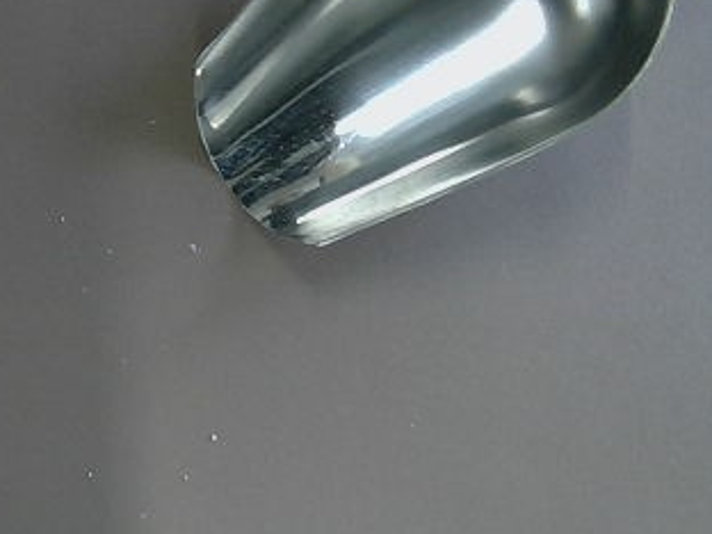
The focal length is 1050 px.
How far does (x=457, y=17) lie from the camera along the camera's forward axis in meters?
0.326

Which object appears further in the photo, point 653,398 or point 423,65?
point 653,398

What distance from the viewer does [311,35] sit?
32.2 centimetres

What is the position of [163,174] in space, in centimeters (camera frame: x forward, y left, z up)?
(34.0, 6.3, 3.0)

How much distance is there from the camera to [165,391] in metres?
0.340

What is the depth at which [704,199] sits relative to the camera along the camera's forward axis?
0.355m

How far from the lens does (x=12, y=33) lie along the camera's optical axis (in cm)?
33.6

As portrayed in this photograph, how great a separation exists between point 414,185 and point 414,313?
45 mm

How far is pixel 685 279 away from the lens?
35.5cm

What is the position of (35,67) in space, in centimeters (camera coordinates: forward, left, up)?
(33.7, 10.4, 6.5)

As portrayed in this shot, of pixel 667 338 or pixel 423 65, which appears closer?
pixel 423 65

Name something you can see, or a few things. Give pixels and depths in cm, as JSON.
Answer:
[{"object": "metal scoop", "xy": [455, 14], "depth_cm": 32.5}]

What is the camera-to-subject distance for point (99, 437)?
1.108 feet

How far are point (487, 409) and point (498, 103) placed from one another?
3.86 inches

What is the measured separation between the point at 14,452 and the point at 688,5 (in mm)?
262

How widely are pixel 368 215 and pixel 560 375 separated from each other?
0.273 feet

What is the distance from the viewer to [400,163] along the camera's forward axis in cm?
32.7
